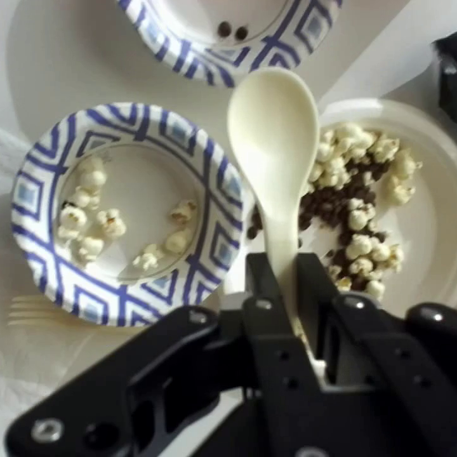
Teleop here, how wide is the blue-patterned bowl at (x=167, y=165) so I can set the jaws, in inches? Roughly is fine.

Approx. 6 inches

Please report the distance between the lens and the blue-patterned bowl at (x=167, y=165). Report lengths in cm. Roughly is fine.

Approx. 33 centimetres

